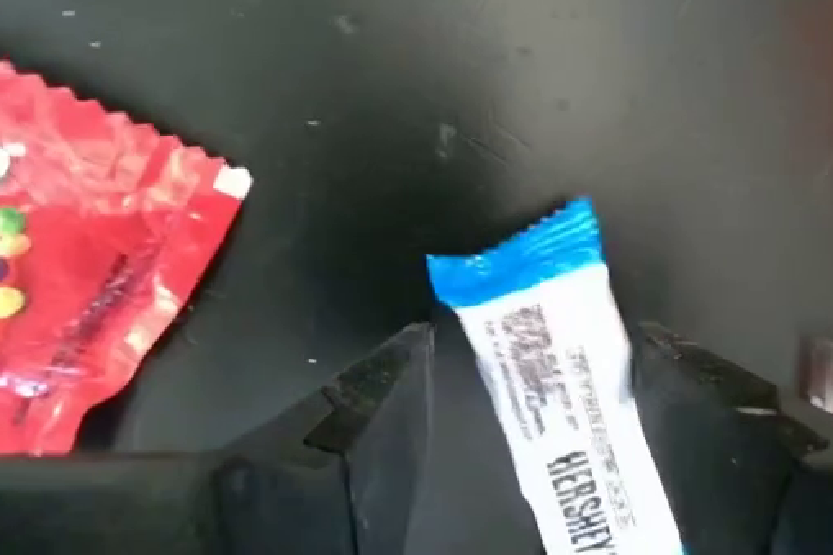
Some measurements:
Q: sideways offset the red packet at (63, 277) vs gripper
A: Left by 0.081 m
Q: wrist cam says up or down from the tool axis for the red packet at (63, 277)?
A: Up
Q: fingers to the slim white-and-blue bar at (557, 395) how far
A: 0.011 m
